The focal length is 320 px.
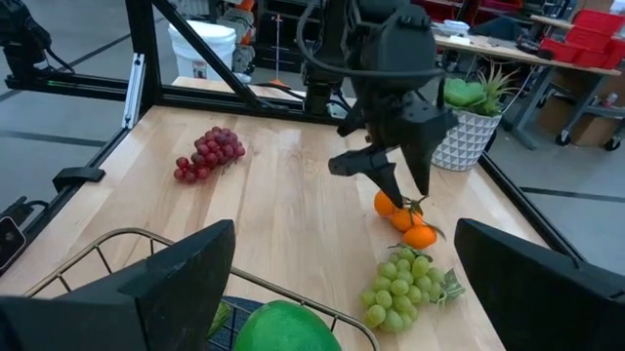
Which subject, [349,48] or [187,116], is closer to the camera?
[349,48]

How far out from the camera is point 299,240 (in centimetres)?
43.2

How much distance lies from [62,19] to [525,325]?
4.67 meters

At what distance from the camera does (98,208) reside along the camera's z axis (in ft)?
1.39

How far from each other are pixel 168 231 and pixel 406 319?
0.31 m

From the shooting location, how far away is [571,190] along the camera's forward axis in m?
2.34

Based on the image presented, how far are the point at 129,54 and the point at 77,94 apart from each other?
2.87 metres

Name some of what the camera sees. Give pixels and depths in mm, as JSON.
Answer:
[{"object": "oranges", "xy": [401, 216], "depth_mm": 460}]

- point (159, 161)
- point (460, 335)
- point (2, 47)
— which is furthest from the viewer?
point (2, 47)

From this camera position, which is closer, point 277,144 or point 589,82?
point 277,144

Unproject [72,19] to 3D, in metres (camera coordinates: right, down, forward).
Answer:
(-2.640, -1.724, 3.418)

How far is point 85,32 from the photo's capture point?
3.21 m

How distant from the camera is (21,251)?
1.146 feet

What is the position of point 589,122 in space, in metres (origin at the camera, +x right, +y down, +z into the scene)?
(2.553, -0.510, 2.896)

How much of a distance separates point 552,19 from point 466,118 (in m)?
3.42

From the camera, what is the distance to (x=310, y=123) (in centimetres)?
72.3

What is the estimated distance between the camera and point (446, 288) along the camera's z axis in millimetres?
386

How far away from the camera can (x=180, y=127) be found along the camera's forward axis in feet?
2.04
